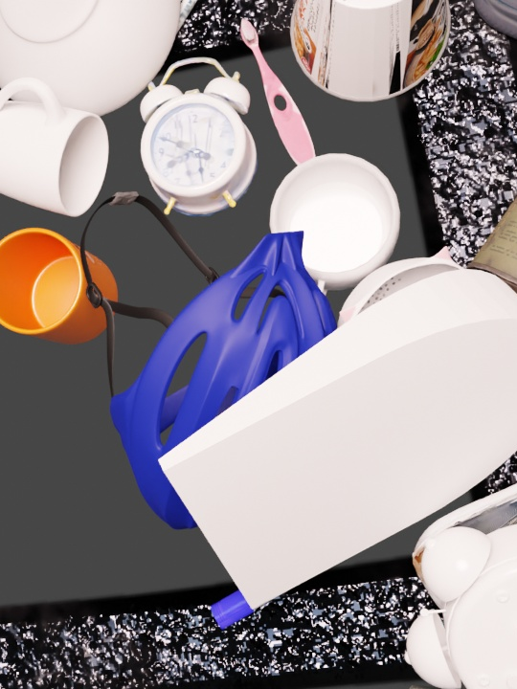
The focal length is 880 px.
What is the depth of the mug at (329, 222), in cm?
65.2
